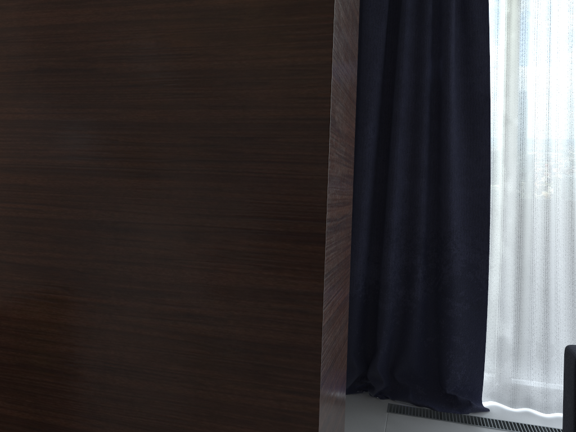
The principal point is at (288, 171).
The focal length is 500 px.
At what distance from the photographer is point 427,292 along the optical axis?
8.97 ft

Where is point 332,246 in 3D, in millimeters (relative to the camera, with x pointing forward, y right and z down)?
(1276, 113, 191)

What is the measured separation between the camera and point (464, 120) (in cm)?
269

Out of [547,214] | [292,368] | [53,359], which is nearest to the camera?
[292,368]

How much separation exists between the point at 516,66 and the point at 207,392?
230 cm

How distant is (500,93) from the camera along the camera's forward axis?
8.89ft

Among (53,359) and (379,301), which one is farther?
(379,301)

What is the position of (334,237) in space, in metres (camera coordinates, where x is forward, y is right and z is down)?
(1.31, 0.12, 0.17)

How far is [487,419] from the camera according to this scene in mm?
2493

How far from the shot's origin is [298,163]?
1.21m

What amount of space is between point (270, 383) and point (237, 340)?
131 mm

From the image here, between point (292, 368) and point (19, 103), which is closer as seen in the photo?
point (292, 368)

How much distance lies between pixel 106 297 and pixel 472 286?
1.98m

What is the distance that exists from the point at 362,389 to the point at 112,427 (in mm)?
1811

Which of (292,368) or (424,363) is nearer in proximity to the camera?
(292,368)

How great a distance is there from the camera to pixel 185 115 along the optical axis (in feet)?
4.26

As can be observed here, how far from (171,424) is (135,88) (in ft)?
2.89

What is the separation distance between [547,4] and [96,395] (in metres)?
2.74

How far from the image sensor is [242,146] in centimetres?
125

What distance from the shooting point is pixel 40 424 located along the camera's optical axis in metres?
1.37

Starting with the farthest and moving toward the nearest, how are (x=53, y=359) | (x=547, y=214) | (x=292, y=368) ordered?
(x=547, y=214), (x=53, y=359), (x=292, y=368)

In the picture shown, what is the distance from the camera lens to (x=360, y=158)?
109 inches

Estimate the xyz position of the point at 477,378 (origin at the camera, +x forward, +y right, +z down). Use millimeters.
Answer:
(2637, 1008, 1097)
